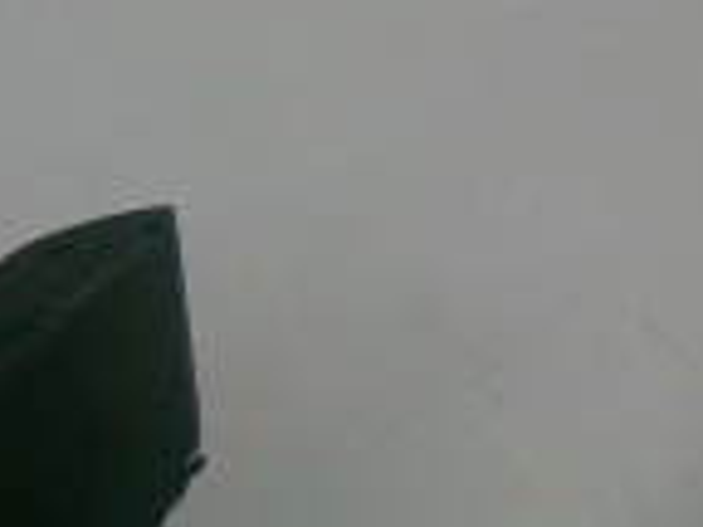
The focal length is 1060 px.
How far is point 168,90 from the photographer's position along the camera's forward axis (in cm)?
21.9

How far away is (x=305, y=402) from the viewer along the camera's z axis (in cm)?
17.5

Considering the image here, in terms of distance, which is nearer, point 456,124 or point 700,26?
point 456,124

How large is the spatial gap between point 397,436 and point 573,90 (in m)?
0.102

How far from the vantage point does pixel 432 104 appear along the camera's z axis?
22.6 cm

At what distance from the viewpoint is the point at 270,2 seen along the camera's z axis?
242 millimetres

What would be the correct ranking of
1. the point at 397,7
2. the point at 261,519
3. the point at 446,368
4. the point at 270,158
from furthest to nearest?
the point at 397,7 > the point at 270,158 > the point at 446,368 > the point at 261,519

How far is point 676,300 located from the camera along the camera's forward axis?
19.7 cm

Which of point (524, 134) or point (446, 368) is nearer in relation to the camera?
point (446, 368)

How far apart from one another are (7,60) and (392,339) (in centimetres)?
9.5

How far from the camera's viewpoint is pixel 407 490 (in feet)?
0.543

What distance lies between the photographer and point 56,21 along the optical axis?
0.750 ft

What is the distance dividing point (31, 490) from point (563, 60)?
192 mm

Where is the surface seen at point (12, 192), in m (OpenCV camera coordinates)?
(-0.056, -0.013, 0.197)

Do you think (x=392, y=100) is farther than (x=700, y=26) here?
No

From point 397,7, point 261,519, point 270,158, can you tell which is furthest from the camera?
point 397,7

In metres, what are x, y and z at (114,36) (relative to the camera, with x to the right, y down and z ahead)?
(-0.046, -0.046, 0.228)

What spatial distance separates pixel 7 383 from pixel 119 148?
0.140 m

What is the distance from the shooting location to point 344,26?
0.241m

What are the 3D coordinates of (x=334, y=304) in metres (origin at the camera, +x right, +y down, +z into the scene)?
(-0.002, 0.007, 0.188)

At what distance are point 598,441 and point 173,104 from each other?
0.105 metres

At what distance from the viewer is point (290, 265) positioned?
19.2 centimetres
